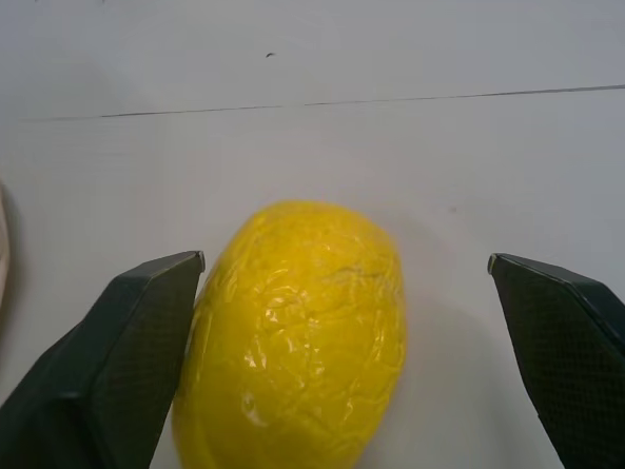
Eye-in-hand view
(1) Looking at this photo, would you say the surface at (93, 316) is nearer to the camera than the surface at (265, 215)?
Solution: Yes.
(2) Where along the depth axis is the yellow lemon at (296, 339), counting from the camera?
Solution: About 74 millimeters.
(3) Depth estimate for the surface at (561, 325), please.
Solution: About 71 millimeters.
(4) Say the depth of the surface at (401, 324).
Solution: About 91 millimeters.
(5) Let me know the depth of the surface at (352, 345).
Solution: About 77 millimeters.
